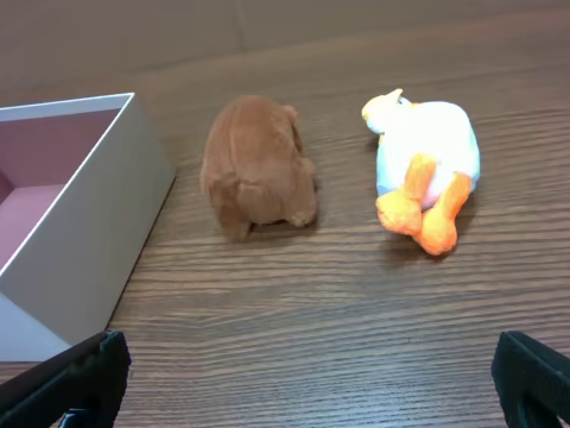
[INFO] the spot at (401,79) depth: 44.6 centimetres
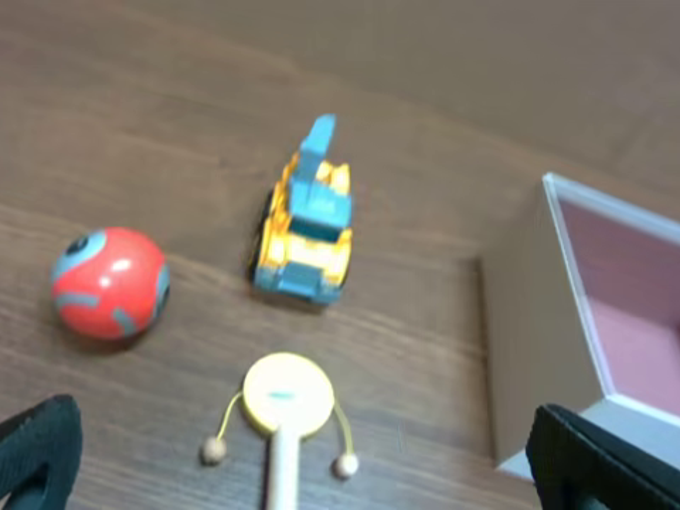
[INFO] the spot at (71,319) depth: 21.4 centimetres
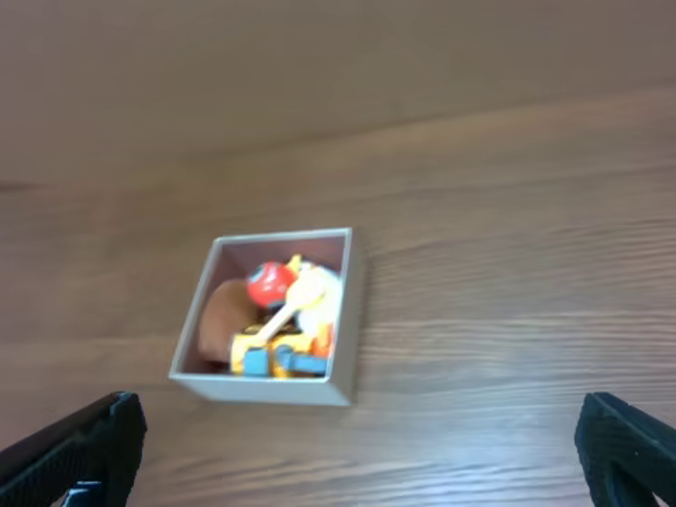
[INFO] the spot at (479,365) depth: 51.4 centimetres
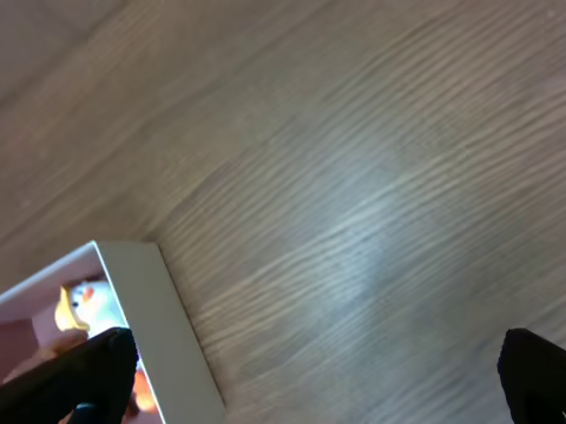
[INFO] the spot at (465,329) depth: 33.5 centimetres
